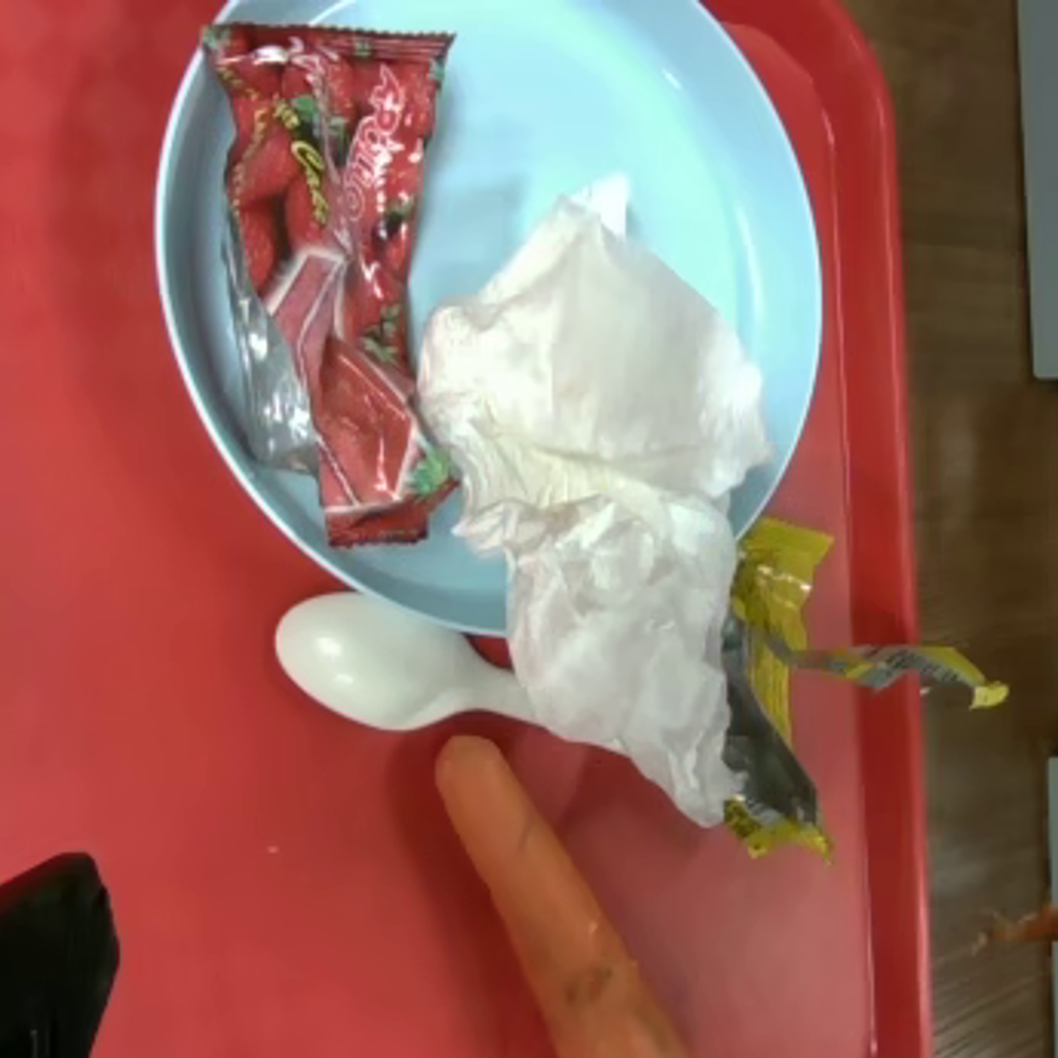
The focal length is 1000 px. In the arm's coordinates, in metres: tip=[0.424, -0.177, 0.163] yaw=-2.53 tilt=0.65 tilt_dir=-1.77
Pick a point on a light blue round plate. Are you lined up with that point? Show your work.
Light blue round plate: pixel (596, 90)
Where the gripper would land, going straight down: (258, 672)
Gap right in the picture ≈ 0.088 m
Gap up in the picture ≈ 0.159 m
Picture right, in the arm's axes = (cos(yaw), sin(yaw)) = (cos(-2.53), sin(-2.53)) = (-0.819, -0.574)
Picture up, in the arm's axes = (-sin(yaw), cos(yaw)) = (0.574, -0.819)
Move = gap right * picture right + gap up * picture up = 0.088 * (-0.819, -0.574) + 0.159 * (0.574, -0.819) = (0.019, -0.181) m
Target = tip + move = (0.424, -0.177) + (0.019, -0.181) = (0.443, -0.358) m
Length of the move = sqrt(0.019^2 + (-0.181)^2) = 0.182 m
Lined up (within 0.02 m)? 0.182 >= 0.02, so no
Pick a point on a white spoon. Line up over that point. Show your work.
White spoon: pixel (372, 660)
Where the gripper would land, going straight down: (258, 672)
Gap right in the picture ≈ 0.025 m
Gap up in the picture ≈ 0.003 m
Picture right, in the arm's axes = (cos(yaw), sin(yaw)) = (cos(-2.53), sin(-2.53)) = (-0.819, -0.574)
Picture up, in the arm's axes = (-sin(yaw), cos(yaw)) = (0.574, -0.819)
Move = gap right * picture right + gap up * picture up = 0.025 * (-0.819, -0.574) + 0.003 * (0.574, -0.819) = (-0.019, -0.017) m
Target = tip + move = (0.424, -0.177) + (-0.019, -0.017) = (0.405, -0.194) m
Length of the move = sqrt((-0.019)^2 + (-0.017)^2) = 0.025 m
Lined up before moving (within 0.02 m)? 0.025 >= 0.02, so no
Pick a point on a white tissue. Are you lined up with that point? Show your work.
White tissue: pixel (590, 384)
Where the gripper would land, going straight down: (258, 672)
Gap right in the picture ≈ 0.065 m
Gap up in the picture ≈ 0.069 m
Picture right, in the arm's axes = (cos(yaw), sin(yaw)) = (cos(-2.53), sin(-2.53)) = (-0.819, -0.574)
Picture up, in the arm's axes = (-sin(yaw), cos(yaw)) = (0.574, -0.819)
Move = gap right * picture right + gap up * picture up = 0.065 * (-0.819, -0.574) + 0.069 * (0.574, -0.819) = (-0.014, -0.094) m
Target = tip + move = (0.424, -0.177) + (-0.014, -0.094) = (0.410, -0.271) m
Length of the move = sqrt((-0.014)^2 + (-0.094)^2) = 0.095 m
Lined up (within 0.02 m)? 0.095 >= 0.02, so no
